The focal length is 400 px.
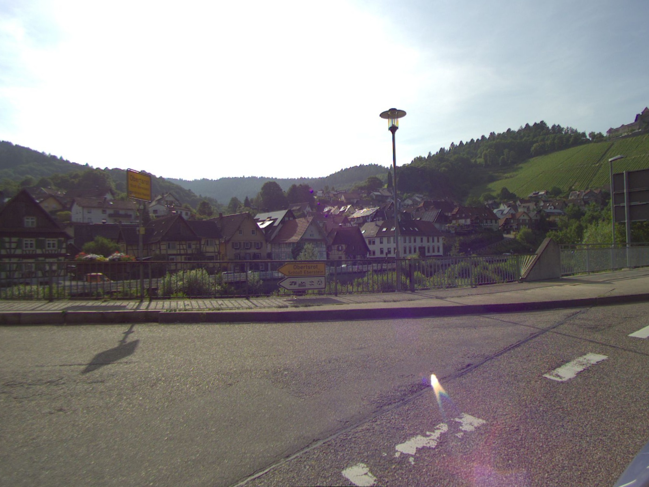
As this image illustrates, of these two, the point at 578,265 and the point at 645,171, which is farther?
the point at 645,171

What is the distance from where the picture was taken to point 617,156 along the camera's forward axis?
17703mm

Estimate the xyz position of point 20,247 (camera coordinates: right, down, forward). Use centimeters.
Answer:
(-3810, 44, 5209)

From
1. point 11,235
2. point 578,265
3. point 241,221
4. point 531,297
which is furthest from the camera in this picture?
point 241,221

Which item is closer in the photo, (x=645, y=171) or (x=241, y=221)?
(x=645, y=171)

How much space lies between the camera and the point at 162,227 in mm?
68268

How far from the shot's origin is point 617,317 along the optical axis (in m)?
7.46

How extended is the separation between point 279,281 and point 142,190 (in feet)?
12.8

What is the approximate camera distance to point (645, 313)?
786cm

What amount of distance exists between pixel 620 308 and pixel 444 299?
3677 mm

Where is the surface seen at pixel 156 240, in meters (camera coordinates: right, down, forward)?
(-26.46, -0.50, 64.70)

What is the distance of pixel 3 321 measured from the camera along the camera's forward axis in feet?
26.5

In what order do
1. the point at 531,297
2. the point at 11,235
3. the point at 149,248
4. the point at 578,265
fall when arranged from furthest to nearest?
the point at 149,248
the point at 11,235
the point at 578,265
the point at 531,297

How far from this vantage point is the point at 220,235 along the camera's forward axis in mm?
71909

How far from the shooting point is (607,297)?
9.31 metres

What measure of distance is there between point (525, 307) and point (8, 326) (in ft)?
33.8

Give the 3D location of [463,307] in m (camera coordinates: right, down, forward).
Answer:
(3.00, 1.31, 8.54)

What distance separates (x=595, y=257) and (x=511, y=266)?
18.9ft

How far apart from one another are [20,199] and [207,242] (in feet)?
85.9

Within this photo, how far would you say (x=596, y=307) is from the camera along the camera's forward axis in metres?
8.65

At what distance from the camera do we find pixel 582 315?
774 centimetres

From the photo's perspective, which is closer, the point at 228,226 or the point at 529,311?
the point at 529,311

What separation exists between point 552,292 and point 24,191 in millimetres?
61511
